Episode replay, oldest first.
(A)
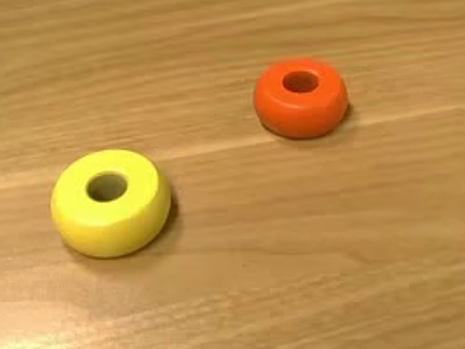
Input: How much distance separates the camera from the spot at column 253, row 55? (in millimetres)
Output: 369 mm
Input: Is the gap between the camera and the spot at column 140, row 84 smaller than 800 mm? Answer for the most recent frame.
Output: Yes
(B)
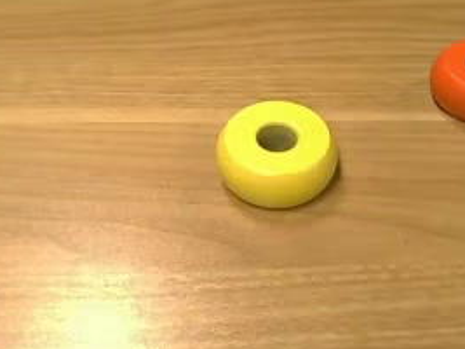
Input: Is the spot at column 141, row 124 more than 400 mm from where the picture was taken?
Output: No
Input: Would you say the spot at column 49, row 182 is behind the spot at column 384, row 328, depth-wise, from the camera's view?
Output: Yes
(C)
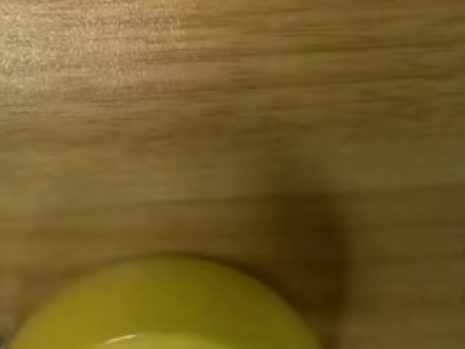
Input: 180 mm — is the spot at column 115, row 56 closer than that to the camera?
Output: Yes
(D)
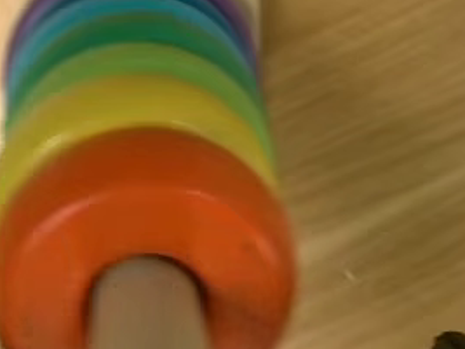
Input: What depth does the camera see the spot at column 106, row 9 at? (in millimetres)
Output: 162 mm
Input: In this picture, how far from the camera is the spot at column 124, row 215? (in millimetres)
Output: 104 mm
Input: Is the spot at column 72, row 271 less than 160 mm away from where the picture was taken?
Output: Yes
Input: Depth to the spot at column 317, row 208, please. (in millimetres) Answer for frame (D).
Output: 271 mm
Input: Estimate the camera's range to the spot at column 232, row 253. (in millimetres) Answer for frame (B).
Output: 259 mm
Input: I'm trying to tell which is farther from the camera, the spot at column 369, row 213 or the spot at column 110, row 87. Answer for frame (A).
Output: The spot at column 110, row 87
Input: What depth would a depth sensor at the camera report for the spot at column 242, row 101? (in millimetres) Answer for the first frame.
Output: 340 mm
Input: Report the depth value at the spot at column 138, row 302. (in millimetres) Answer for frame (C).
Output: 85 mm
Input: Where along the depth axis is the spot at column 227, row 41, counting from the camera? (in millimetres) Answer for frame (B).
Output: 351 mm
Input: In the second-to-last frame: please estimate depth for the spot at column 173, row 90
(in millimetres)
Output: 92 mm
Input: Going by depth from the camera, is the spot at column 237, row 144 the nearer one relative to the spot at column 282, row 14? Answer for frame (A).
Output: Yes
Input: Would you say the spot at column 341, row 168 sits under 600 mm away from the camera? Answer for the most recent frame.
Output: Yes
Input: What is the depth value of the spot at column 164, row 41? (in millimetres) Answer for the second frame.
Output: 352 mm
